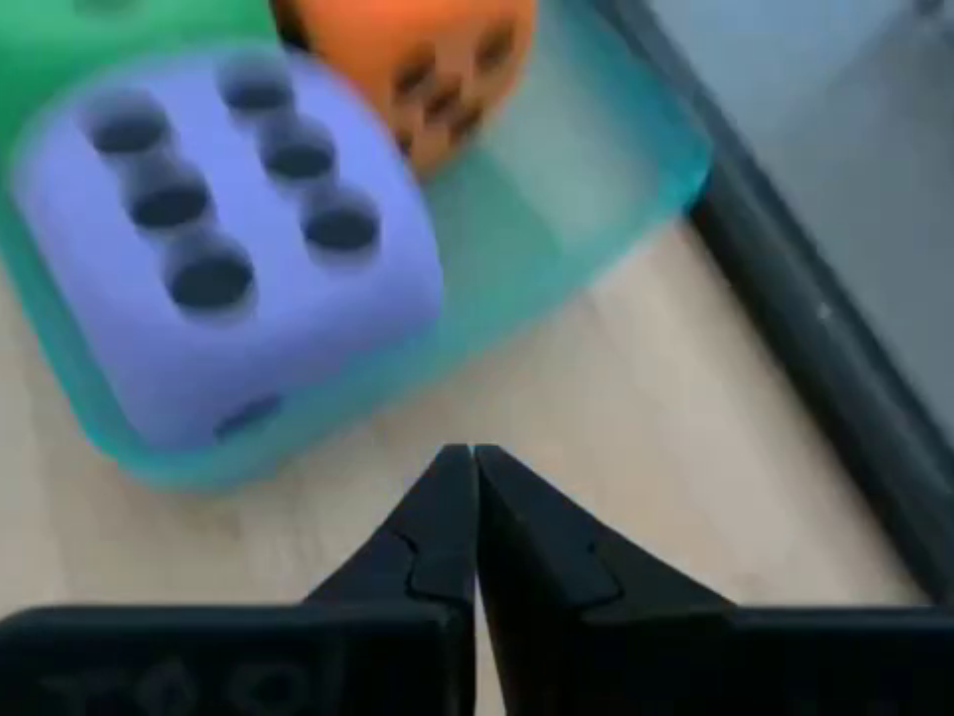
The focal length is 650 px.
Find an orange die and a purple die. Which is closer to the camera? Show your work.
Orange die: pixel (428, 52), depth ~ 18.7 cm
Purple die: pixel (219, 199), depth ~ 14.4 cm
Depths: 14.4 < 18.7
Answer: purple die
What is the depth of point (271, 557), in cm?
19.2
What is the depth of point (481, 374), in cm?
23.0
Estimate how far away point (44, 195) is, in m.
0.136
